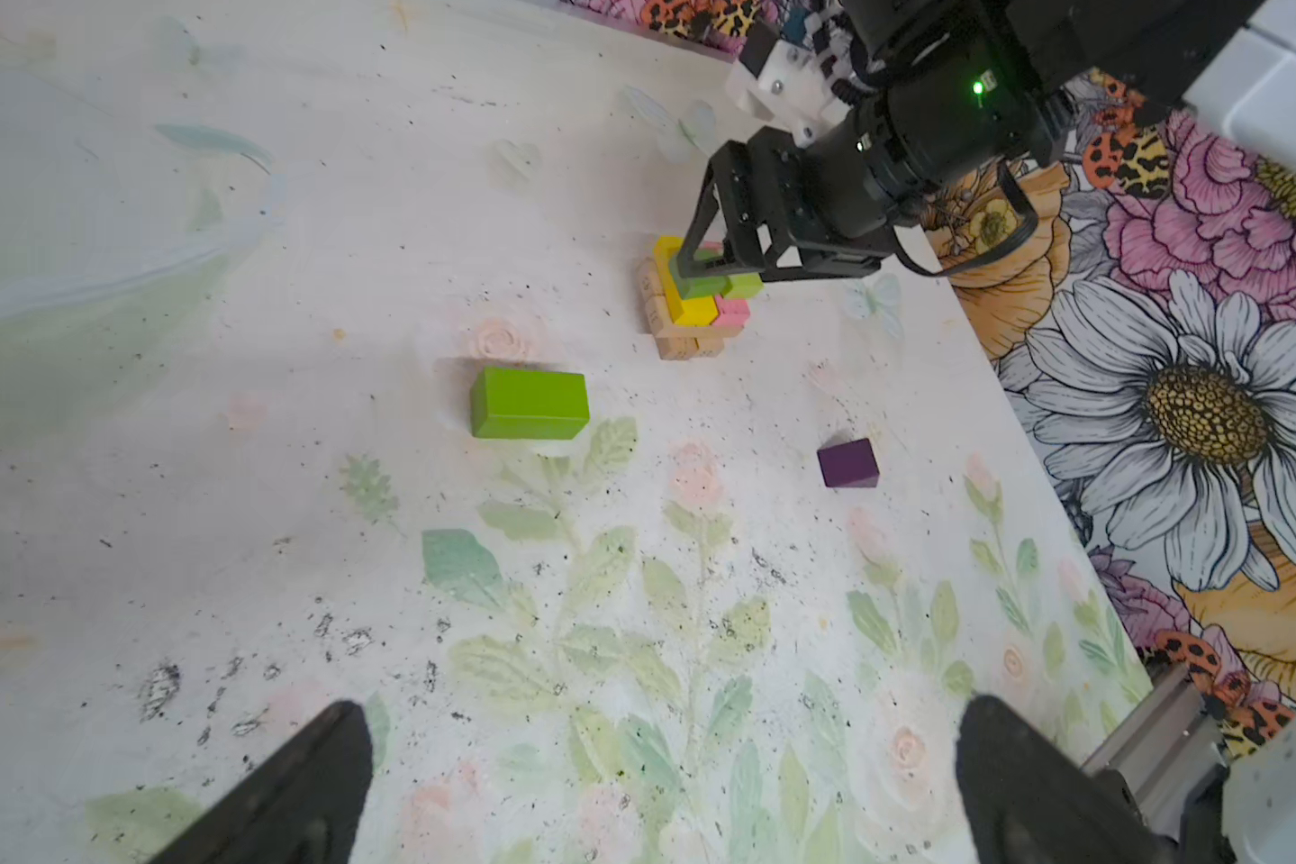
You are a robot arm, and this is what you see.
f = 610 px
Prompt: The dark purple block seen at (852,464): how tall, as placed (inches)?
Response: 1.0 inches.

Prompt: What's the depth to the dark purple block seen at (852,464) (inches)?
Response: 18.6 inches.

